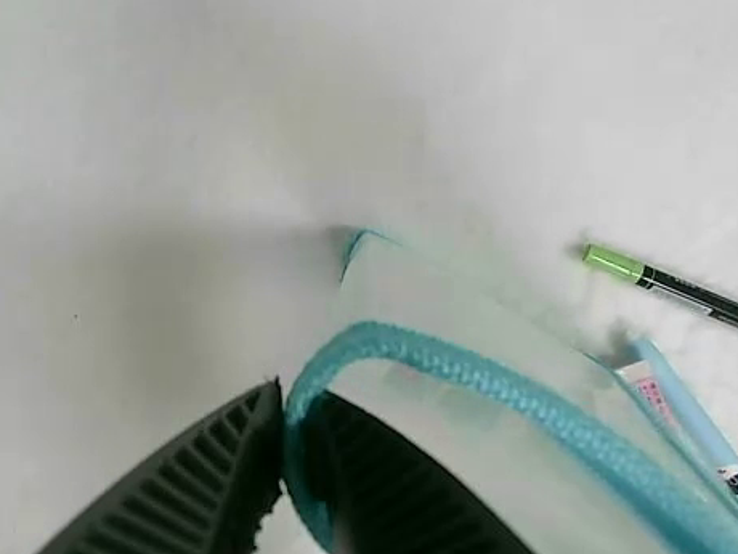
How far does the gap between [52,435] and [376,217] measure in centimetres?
16.0

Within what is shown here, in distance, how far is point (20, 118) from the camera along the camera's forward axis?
30.0 cm

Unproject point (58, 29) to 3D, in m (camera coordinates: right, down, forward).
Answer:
(-0.135, -0.108, 0.307)

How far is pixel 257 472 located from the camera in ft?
0.379

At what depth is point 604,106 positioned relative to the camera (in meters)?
0.334

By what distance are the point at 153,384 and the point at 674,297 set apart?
0.222 meters

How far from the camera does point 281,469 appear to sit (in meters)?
0.129

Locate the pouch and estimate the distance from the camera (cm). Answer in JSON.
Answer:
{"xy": [454, 297], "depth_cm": 30.8}

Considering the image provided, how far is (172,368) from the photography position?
0.295m

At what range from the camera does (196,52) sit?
31.3 centimetres

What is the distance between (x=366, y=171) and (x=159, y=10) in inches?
4.60

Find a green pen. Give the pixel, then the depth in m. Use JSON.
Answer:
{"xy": [711, 301], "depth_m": 0.319}

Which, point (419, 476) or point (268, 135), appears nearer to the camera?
point (419, 476)

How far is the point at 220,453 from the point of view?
0.367 ft

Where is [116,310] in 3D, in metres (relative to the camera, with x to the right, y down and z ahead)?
(-0.105, 0.014, 0.295)

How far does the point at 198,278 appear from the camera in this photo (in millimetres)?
300

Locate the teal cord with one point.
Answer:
(454, 366)

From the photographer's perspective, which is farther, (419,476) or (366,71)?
(366,71)
